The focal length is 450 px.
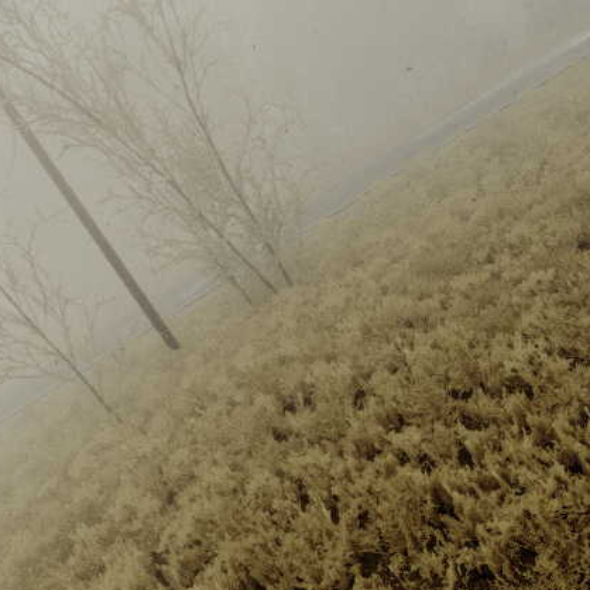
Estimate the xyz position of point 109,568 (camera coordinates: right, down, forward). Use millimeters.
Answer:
(-2311, 3399, 5247)

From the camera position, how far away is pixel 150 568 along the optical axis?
17.1ft

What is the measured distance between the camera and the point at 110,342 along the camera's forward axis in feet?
59.9

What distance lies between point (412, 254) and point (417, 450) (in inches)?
216

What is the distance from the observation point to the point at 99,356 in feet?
56.5

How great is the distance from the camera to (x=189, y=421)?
8097mm

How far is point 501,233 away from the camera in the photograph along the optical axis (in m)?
8.62

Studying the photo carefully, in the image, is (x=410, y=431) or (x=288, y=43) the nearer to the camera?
(x=410, y=431)

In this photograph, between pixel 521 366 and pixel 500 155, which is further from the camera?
pixel 500 155

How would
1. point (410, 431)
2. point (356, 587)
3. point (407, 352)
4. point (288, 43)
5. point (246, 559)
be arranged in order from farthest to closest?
point (288, 43), point (407, 352), point (410, 431), point (246, 559), point (356, 587)

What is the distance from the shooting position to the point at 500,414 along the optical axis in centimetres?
477

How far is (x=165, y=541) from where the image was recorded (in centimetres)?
527

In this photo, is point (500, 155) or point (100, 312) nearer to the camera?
point (500, 155)

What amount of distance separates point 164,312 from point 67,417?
23.1 ft

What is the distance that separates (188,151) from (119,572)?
8.93 meters

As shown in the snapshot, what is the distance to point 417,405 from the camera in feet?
17.4

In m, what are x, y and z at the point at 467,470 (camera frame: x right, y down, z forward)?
(1.60, 1.66, 4.34)

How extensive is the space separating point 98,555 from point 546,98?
59.4ft

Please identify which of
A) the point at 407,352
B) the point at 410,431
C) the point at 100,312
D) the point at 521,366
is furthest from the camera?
the point at 100,312

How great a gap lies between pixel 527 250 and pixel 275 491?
18.8ft

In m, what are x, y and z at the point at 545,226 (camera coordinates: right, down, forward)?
(4.25, -1.14, 8.30)
